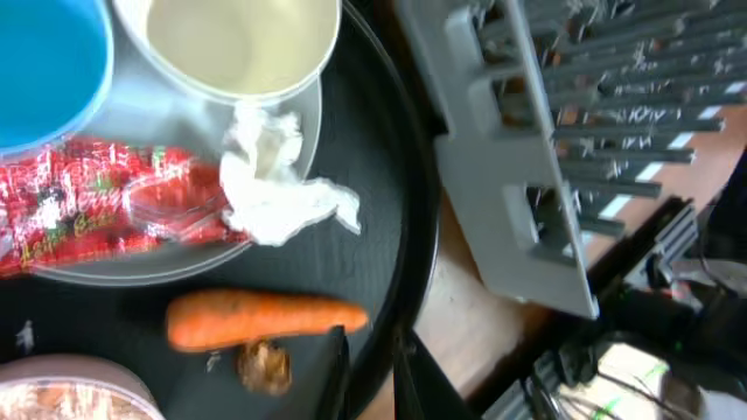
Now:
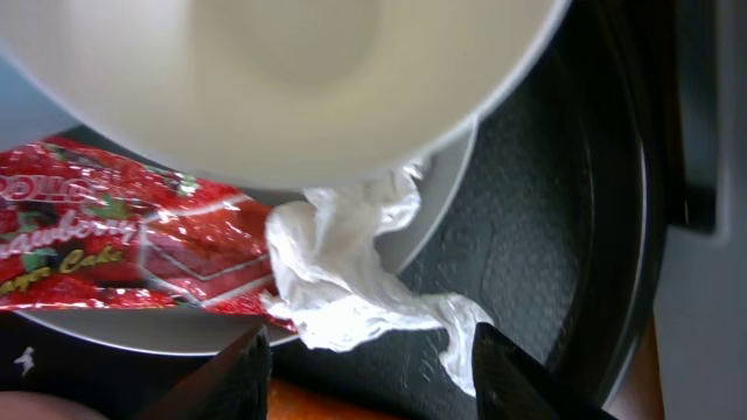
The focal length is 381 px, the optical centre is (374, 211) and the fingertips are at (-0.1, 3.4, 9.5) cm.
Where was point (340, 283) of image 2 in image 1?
[272, 193]
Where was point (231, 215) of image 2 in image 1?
[185, 174]
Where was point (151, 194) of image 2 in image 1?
[130, 168]
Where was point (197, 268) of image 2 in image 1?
[170, 213]
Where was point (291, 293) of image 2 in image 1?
[242, 208]
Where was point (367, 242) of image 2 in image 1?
[280, 166]
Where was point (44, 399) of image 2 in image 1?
[56, 353]
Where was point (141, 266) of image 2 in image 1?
[131, 219]
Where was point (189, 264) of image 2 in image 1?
[163, 213]
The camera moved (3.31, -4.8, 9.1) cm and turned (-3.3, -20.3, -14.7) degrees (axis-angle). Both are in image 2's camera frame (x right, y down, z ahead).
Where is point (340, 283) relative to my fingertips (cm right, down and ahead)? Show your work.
Same point in image 1: (272, 193)
Lens distortion: small
Corrected for the turn = (272, 193) rotated by (3.3, 20.3, 14.7) degrees = (418, 164)
Parallax in y = 164 − 283 = -119 px
Pixels from centre = 164 − 211 = -47 px
Depth = (focal length × move down − pixels from centre × move ahead) / parallax = (381 × (-4.8) − (-47) × 9.1) / (-119) = (-1828.8 − (-427.7)) / (-119) = -1401.1 / (-119) = 11.8 cm
Right of the camera = (x − centre x) × depth / focal length = (340 − 374) × 11.8 / 381 = -1.1 cm
Down from the camera = (y − centre y) × depth / focal length = (283 − 211) × 11.8 / 381 = 2.2 cm
From the fingertips = (right, down, depth) − fingertips = (-1.1, 2.2, 11.8) − (-0.1, 3.4, 9.5) = (-1.0, -1.2, 2.3) cm
Would the fingertips close on that exact spot? no
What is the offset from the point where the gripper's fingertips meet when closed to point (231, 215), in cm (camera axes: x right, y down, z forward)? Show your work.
Same point in image 1: (185, 174)
Lens distortion: small
Corrected for the turn = (185, 174) rotated by (3.3, 20.3, 14.7) degrees = (348, 130)
Parallax in x = 348 − 231 = 117 px
Pixels from centre = 348 − 374 = -26 px
Depth = (focal length × move right − pixels from centre × move ahead) / parallax = (381 × 3.31 − (-26) × 9.1) / 117 = (1261.11 − (-236.6)) / 117 = 1497.71 / 117 = 12.8 cm
Right of the camera = (x − centre x) × depth / focal length = (231 − 374) × 12.8 / 381 = -4.8 cm
Down from the camera = (y − centre y) × depth / focal length = (215 − 211) × 12.8 / 381 = 0.1 cm
From the fingertips = (right, down, depth) − fingertips = (-4.8, 0.1, 12.8) − (-0.1, 3.4, 9.5) = (-4.7, -3.3, 3.3) cm
Would the fingertips close on that exact spot? no
